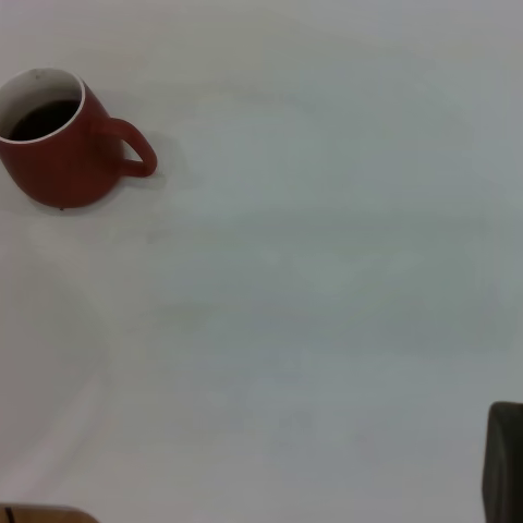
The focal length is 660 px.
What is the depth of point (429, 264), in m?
0.535
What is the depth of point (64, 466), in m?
0.463
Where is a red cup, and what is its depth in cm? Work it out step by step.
Location: (60, 163)
Edge pixels: (19, 187), (102, 104)
Apparent span = √((102 − 19)² + (187 − 104)²) = 117 px
Physical span ≈ 9.5 cm
Distance from the camera = focal length × physical span / apparent span = 660 × 9.5 / 117 = 53.6 cm
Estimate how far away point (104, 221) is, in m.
0.561
